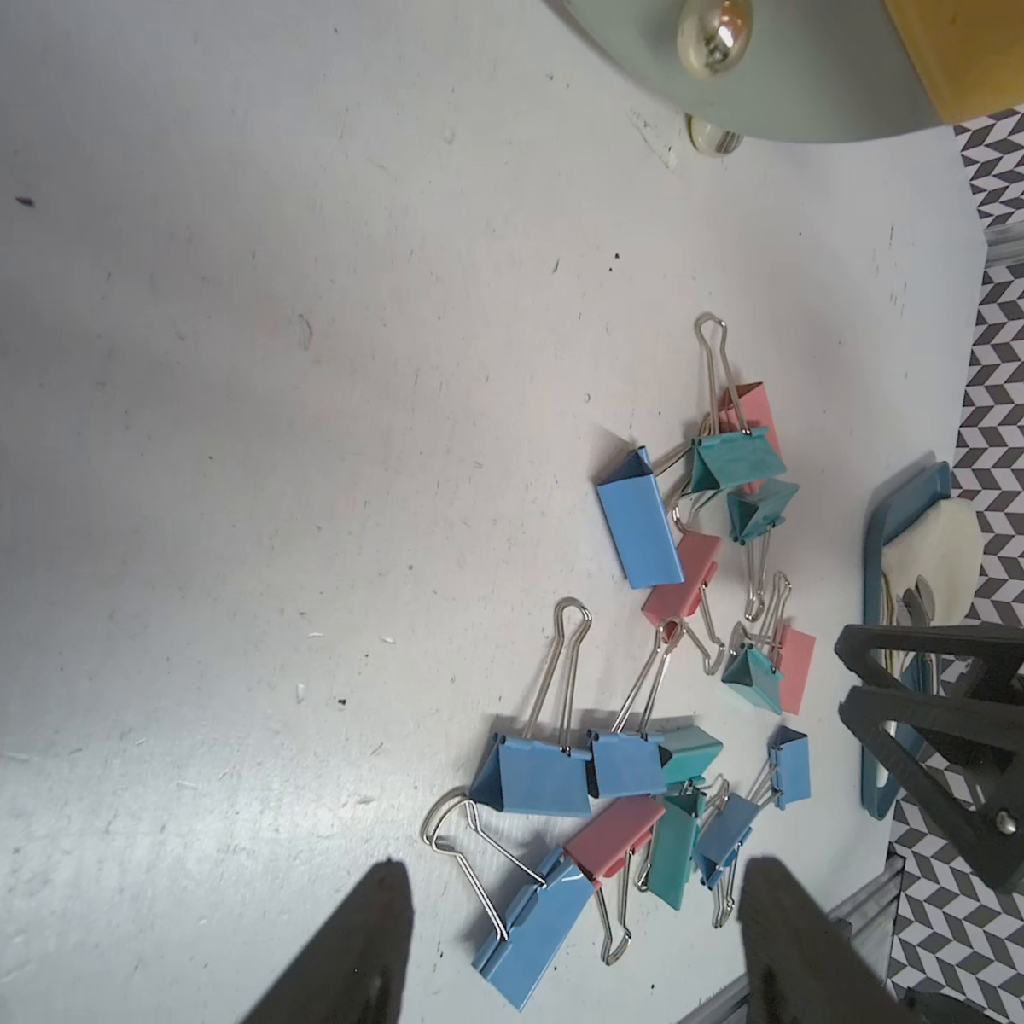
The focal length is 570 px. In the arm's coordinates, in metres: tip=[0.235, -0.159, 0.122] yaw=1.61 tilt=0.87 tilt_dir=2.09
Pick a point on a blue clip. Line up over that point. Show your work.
Blue clip: at (633, 506)
Where the gripper would land: (290, 706)
Offset right in the picture ≈ 0.138 m
Offset up in the picture ≈ 0.051 m
Picture right, in the arm's axes = (cos(yaw), sin(yaw)) = (cos(1.61), sin(1.61)) = (-0.039, 0.999)
Picture up, in the arm's axes = (-sin(yaw), cos(yaw)) = (-0.999, -0.039)
Move = offset right × picture right + offset up × picture up = 0.138 × (-0.039, 0.999) + 0.051 × (-0.999, -0.039) = (-0.056, 0.136) m
New position = tip + move = (0.235, -0.159) + (-0.056, 0.136) = (0.179, -0.023) m
Length of the move = √((-0.056)² + 0.136²) = 0.147 m
Lined up to begin with (within 0.02 m)? 0.147 ≥ 0.02, so no
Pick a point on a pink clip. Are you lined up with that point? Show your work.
Pink clip: at (673, 602)
Where the gripper would land: (290, 706)
Offset right in the picture ≈ 0.178 m
Offset up in the picture ≈ 0.005 m
Picture right, in the arm's axes = (cos(yaw), sin(yaw)) = (cos(1.61), sin(1.61)) = (-0.039, 0.999)
Picture up, in the arm's axes = (-sin(yaw), cos(yaw)) = (-0.999, -0.039)
Move = offset right × picture right + offset up × picture up = 0.178 × (-0.039, 0.999) + 0.005 × (-0.999, -0.039) = (-0.012, 0.178) m
New position = tip + move = (0.235, -0.159) + (-0.012, 0.178) = (0.223, 0.019) m
Length of the move = √((-0.012)² + 0.178²) = 0.178 m
Lined up (within 0.02 m)? 0.178 ≥ 0.02, so no
